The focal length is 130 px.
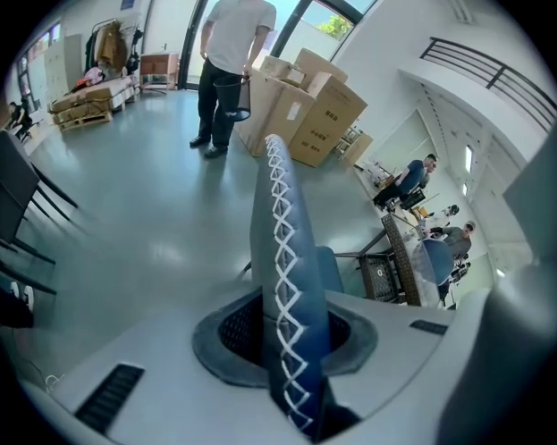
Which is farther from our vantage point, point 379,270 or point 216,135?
point 216,135

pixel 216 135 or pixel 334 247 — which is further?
pixel 334 247

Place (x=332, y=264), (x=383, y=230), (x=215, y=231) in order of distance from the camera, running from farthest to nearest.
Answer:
(x=215, y=231)
(x=383, y=230)
(x=332, y=264)

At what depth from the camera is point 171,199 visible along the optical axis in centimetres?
82.8

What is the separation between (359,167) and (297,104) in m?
3.725

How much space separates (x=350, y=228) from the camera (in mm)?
1656

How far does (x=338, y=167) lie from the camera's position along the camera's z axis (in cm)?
251.3

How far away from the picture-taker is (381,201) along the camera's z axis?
2930mm

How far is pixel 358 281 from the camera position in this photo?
1.219 meters

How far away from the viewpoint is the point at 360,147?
3084mm

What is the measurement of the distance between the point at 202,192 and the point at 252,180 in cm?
47.6

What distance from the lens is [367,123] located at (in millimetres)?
2535

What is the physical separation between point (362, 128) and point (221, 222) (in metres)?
3.843

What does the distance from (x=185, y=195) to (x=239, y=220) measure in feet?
1.507

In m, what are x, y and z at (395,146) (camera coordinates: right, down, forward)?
(3.570, -2.340, 3.037)

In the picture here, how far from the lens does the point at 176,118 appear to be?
1235 millimetres

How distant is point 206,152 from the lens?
1.127 m

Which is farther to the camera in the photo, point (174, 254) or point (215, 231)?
point (215, 231)

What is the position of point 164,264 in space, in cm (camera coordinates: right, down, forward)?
(-67.2, 25.1, 64.3)

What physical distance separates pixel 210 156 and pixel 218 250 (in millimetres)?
913

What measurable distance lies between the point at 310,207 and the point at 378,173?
166.46 inches

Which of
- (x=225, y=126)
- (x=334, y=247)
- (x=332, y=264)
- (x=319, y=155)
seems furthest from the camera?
(x=319, y=155)

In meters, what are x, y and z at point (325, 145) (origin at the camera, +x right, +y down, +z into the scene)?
(0.622, -1.019, 1.587)
